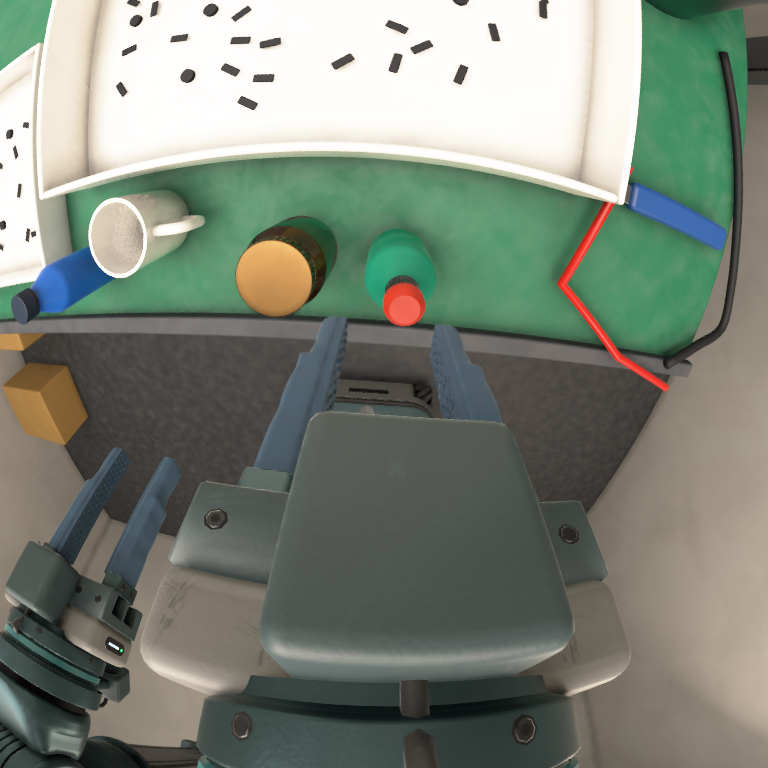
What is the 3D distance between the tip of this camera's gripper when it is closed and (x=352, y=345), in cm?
109.7

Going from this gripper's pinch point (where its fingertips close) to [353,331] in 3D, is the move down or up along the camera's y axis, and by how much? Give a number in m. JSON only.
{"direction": "up", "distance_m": 0.035}

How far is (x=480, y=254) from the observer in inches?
13.70

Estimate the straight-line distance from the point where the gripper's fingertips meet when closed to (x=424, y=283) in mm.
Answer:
110

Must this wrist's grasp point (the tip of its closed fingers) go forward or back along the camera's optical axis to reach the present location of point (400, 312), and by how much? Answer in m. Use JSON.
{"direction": "forward", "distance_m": 0.054}

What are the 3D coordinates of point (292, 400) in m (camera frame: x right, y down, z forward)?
(-0.028, 0.005, 0.104)

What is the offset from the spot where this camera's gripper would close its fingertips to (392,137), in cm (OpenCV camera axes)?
(0.5, -21.0, 10.8)

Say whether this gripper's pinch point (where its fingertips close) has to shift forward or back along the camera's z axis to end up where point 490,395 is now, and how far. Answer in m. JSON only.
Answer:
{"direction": "back", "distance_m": 0.052}

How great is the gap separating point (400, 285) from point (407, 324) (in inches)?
1.03

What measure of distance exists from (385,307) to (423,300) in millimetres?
25

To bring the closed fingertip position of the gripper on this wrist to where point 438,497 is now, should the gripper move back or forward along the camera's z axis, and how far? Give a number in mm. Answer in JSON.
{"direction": "back", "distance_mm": 128}

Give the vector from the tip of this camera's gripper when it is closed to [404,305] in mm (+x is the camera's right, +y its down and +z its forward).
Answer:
(10, -27, 52)

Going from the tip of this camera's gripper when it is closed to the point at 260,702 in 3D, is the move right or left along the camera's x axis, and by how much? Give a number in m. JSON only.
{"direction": "left", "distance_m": 0.018}

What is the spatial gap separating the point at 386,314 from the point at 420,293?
0.086ft

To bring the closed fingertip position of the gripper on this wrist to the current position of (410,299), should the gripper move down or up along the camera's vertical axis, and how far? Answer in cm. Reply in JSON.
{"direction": "up", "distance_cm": 3.0}

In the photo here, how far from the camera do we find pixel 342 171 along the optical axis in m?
0.30

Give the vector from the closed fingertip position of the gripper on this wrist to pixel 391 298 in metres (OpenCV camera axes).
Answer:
(0.002, -0.031, 0.051)

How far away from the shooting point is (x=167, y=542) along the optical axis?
2055 mm

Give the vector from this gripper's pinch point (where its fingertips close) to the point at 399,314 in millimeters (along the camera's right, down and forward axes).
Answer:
(7, -22, 55)

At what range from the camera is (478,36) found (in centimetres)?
20.9
